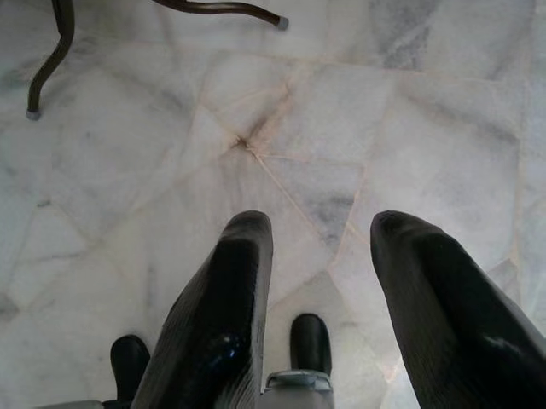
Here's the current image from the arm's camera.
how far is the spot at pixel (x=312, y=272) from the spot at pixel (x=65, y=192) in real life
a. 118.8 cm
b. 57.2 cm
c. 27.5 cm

b. 57.2 cm

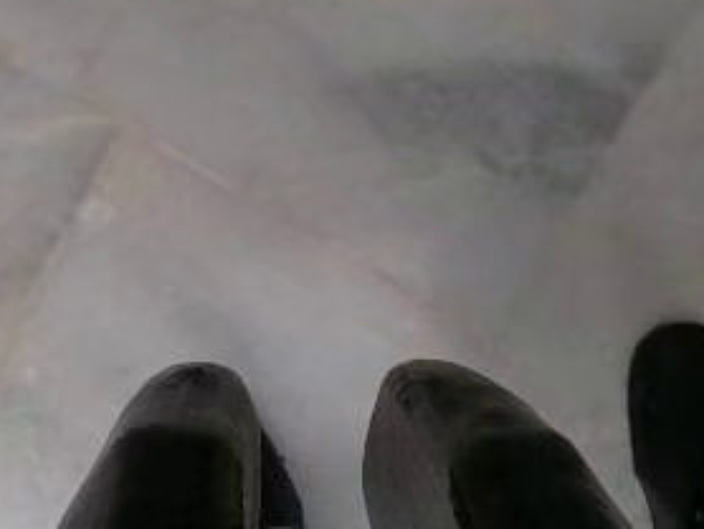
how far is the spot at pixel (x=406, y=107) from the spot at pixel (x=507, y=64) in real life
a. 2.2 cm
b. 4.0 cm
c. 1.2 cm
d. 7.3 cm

d. 7.3 cm

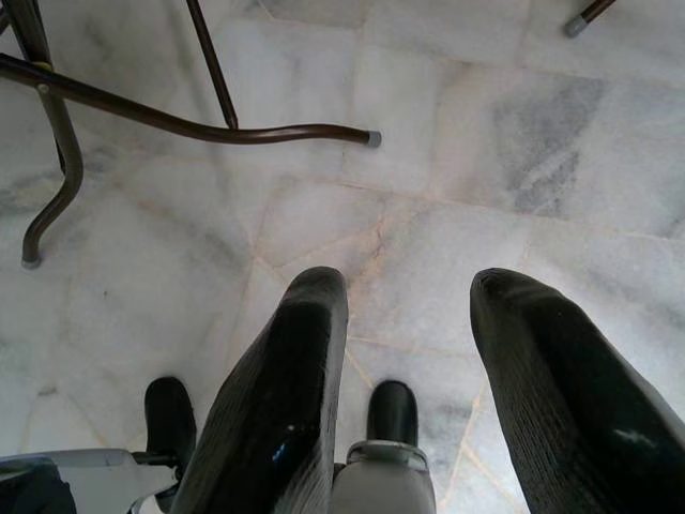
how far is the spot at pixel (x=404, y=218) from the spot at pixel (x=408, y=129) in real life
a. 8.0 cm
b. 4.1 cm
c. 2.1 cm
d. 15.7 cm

d. 15.7 cm

